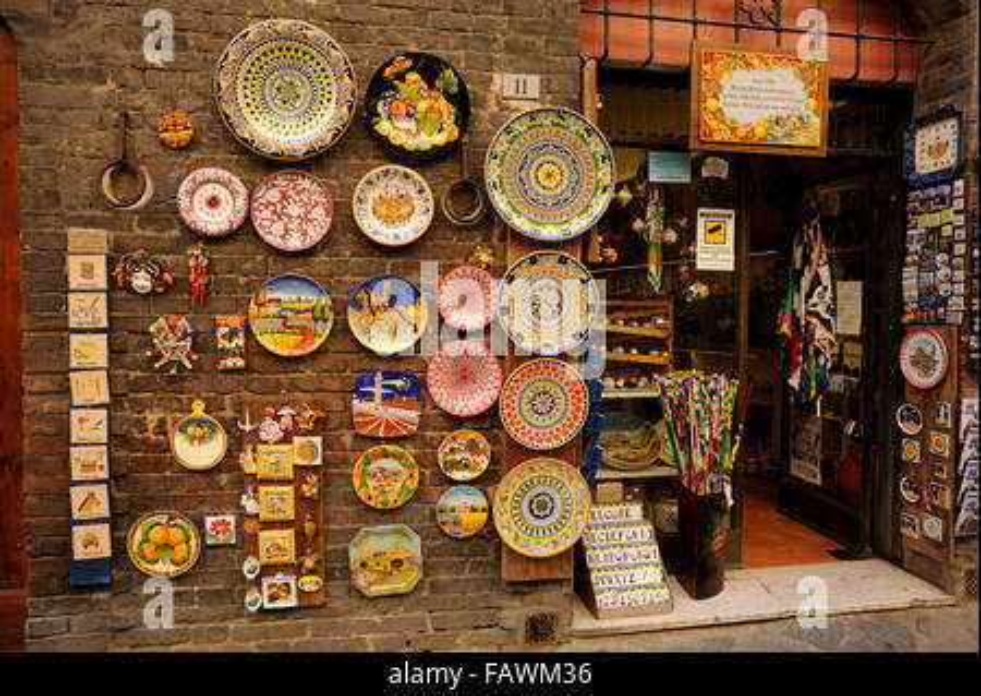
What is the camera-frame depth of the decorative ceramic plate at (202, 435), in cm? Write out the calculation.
Edge pixels: (199, 399), (199, 472)
Physical span parallel to the image plane ~ 34.1 cm
Span in pixels = 472 - 399 = 73 px
Focal length ~ 590 px
Depth = focal length * physical span / span in pixels = 590 * 34.1 / 73 = 275.6 cm
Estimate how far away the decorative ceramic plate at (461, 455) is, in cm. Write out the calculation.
Edge pixels: (436, 455), (491, 455)
Physical span parallel to the image plane ~ 26.9 cm
Span in pixels = 491 - 436 = 55 px
Depth = focal length * physical span / span in pixels = 590 * 26.9 / 55 = 288.6 cm
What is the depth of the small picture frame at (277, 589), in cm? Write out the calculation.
Edge pixels: (261, 591), (297, 591)
Physical span parallel to the image plane ~ 17.2 cm
Span in pixels = 297 - 261 = 36 px
Depth = focal length * physical span / span in pixels = 590 * 17.2 / 36 = 281.9 cm
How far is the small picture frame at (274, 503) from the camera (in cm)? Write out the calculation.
Edge pixels: (276, 484), (276, 522)
Physical span parallel to the image plane ~ 17.7 cm
Span in pixels = 522 - 484 = 38 px
Depth = focal length * physical span / span in pixels = 590 * 17.7 / 38 = 274.8 cm
